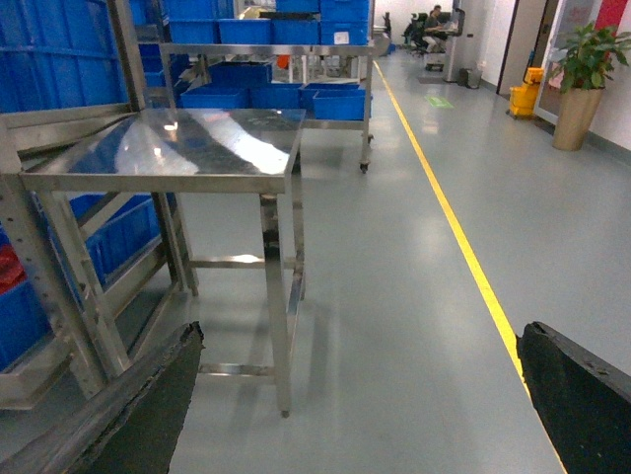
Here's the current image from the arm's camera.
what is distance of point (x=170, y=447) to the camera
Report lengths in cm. 8.4 cm.
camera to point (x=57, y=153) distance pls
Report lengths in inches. 37.8 in.
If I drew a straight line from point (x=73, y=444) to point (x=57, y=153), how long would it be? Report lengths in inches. 43.8 in.
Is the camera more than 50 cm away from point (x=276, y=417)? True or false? True.
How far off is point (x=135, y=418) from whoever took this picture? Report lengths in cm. 6.9 cm.
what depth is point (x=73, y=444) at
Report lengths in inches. 2.4 in.
